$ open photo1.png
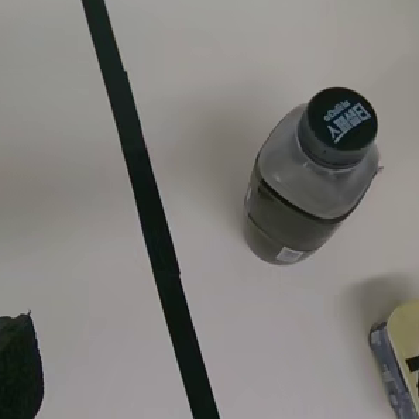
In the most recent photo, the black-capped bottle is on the right.
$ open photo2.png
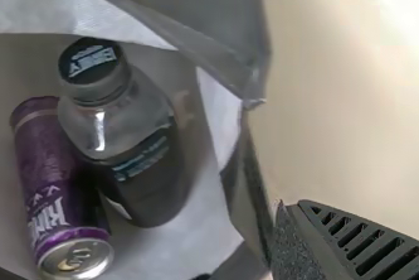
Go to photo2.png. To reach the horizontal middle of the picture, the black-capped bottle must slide right.
